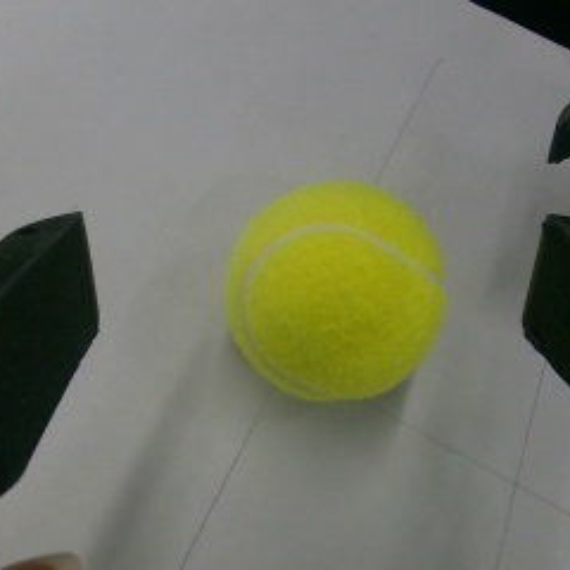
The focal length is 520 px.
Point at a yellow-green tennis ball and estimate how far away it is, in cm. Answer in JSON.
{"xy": [336, 293], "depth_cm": 13.1}
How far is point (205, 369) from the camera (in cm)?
17.7
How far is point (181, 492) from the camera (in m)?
0.159
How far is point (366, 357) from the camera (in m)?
0.136
